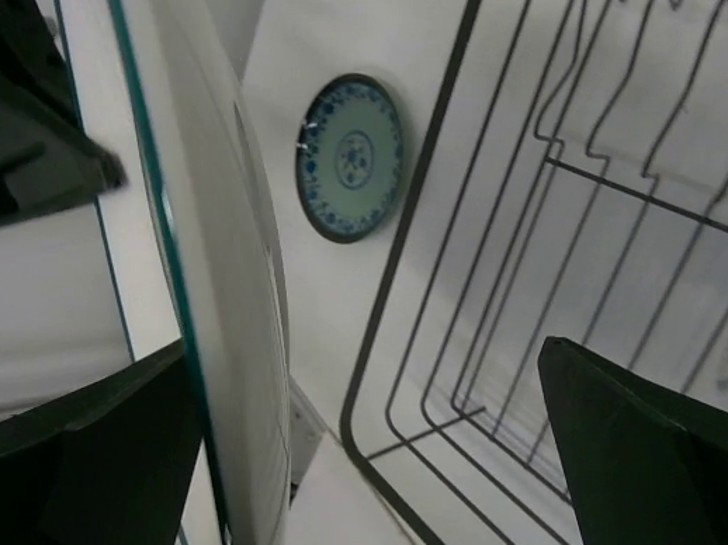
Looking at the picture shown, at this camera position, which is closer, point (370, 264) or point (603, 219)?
point (603, 219)

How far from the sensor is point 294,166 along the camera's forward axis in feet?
1.89

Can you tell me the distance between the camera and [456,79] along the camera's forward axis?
416 millimetres

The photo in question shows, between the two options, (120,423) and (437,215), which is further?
(437,215)

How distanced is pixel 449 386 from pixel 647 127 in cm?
23.5

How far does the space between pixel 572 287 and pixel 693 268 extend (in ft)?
0.24

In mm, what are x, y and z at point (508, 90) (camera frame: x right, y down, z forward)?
(101, -127, 382)

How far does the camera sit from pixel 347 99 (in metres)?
0.50

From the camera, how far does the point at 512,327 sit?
0.39 metres

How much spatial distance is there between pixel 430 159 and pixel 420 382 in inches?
7.20

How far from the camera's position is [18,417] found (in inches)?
3.65

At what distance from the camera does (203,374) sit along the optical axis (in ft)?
0.29

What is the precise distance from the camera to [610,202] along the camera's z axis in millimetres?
330

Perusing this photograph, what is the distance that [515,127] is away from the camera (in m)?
0.38

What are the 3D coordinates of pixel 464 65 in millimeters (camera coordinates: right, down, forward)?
(75, -155, 409)

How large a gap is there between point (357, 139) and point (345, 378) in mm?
225

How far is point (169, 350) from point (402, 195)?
35.0cm

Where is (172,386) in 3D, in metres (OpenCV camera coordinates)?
(-0.042, 0.025, 0.122)

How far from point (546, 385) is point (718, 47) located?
0.25 metres

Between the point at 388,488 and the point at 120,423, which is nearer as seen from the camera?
the point at 120,423

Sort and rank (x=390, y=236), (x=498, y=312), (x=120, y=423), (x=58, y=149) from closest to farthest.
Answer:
(x=120, y=423) < (x=58, y=149) < (x=498, y=312) < (x=390, y=236)

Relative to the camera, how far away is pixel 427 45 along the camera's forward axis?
1.425 ft

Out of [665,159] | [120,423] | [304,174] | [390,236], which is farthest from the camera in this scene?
[304,174]
